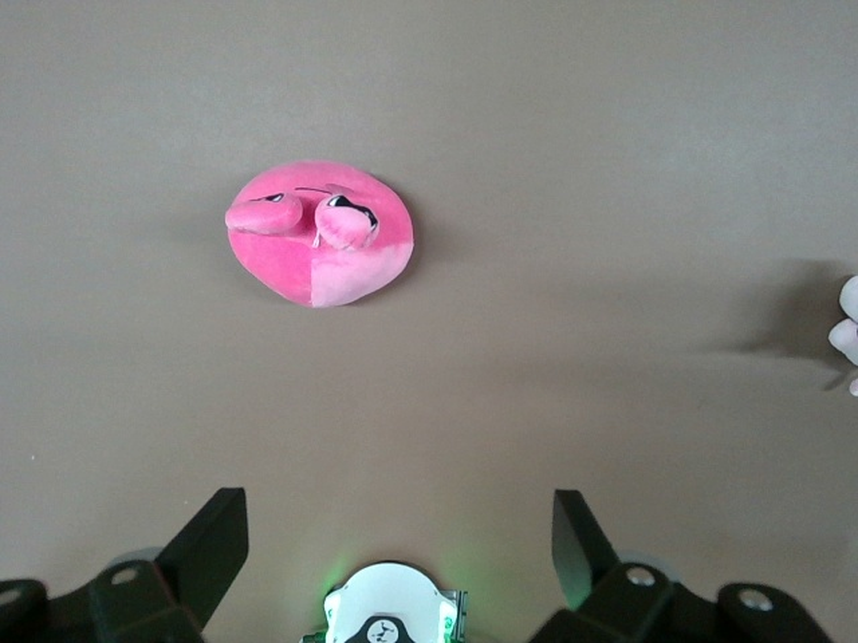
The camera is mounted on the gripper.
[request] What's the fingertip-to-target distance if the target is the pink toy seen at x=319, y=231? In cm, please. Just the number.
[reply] 32
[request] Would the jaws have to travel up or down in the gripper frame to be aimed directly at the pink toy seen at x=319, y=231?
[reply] up
